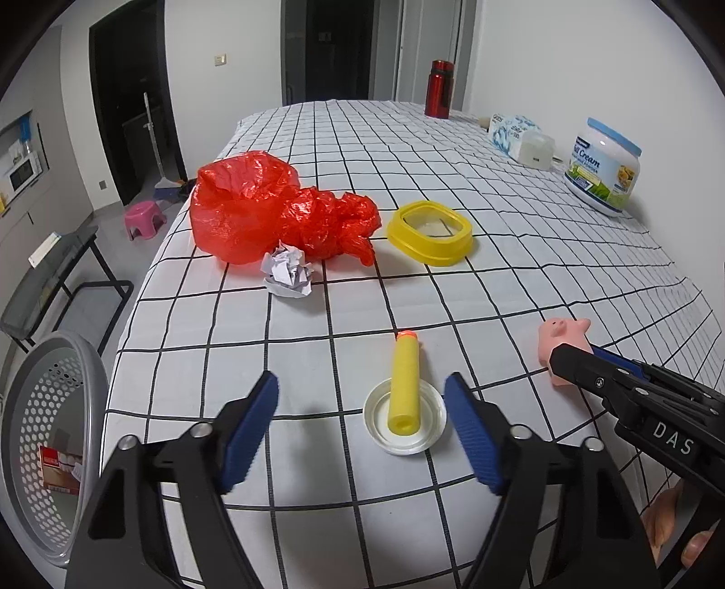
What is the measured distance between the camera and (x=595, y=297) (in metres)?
0.200

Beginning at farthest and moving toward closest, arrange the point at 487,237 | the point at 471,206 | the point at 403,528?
the point at 471,206 > the point at 487,237 > the point at 403,528

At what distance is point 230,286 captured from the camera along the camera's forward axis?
18.7 cm

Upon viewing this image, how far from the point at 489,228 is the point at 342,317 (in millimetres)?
184

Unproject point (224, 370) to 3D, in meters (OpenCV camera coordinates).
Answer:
(-0.081, 0.039, 0.144)

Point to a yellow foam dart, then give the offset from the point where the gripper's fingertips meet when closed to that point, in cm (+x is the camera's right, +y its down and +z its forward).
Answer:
(404, 385), offset (1.9, 0.3, -0.9)

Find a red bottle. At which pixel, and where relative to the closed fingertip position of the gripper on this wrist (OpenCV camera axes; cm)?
[438, 95], offset (21.3, -62.0, 47.3)

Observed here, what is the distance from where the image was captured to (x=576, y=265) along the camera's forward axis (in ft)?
0.755

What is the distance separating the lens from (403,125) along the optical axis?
527 millimetres

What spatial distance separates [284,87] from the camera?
5.222 feet

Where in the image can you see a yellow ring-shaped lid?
(431,232)

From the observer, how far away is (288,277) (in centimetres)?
16.7

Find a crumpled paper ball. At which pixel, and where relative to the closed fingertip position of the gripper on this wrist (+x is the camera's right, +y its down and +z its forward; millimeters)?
[289,271], offset (-47, -55, 41)

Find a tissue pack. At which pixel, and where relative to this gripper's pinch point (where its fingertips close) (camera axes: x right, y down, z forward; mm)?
[514,132], offset (300, -374, 283)

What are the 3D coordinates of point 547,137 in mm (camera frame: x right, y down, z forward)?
(367, -333, 391)

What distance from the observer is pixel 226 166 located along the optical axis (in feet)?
0.615

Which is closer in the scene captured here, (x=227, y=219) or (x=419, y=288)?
(x=227, y=219)

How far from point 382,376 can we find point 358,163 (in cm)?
30.4

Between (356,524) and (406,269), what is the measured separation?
0.559 feet

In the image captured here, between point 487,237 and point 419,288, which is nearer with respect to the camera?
point 419,288

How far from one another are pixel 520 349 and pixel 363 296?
11.3 centimetres

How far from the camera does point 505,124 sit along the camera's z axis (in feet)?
1.461

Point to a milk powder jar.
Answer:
(603,166)
